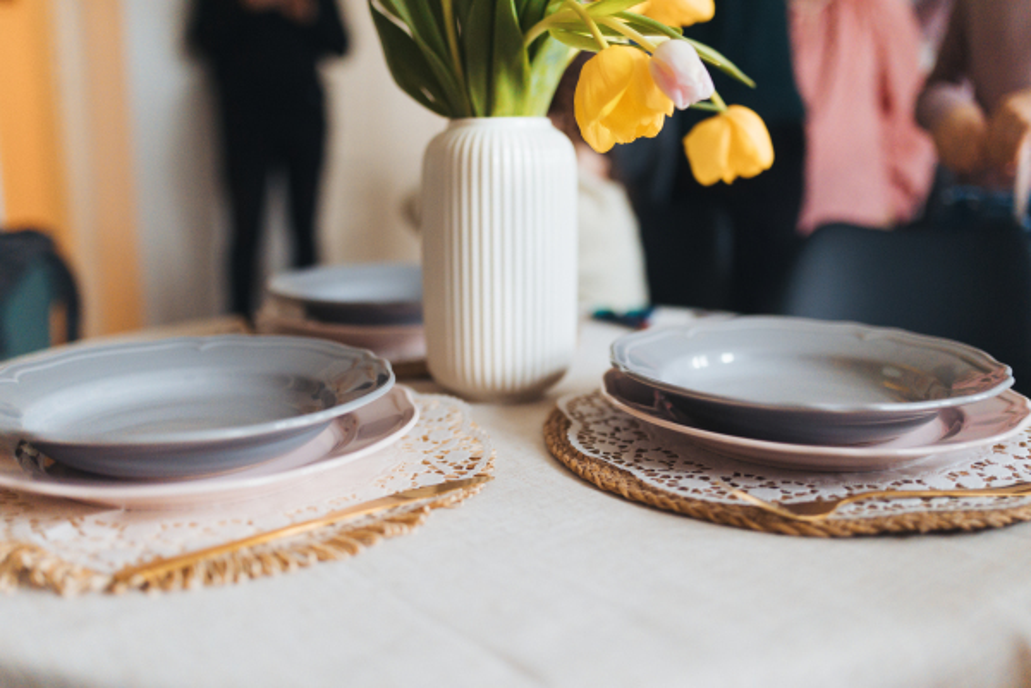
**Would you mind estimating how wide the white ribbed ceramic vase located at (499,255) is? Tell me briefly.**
Something like 112mm.

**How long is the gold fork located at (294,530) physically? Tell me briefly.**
It's about 191mm long.

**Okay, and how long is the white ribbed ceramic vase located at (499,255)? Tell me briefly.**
209mm end to end.

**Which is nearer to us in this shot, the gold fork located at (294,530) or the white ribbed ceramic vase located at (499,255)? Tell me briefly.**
I'd say the gold fork.

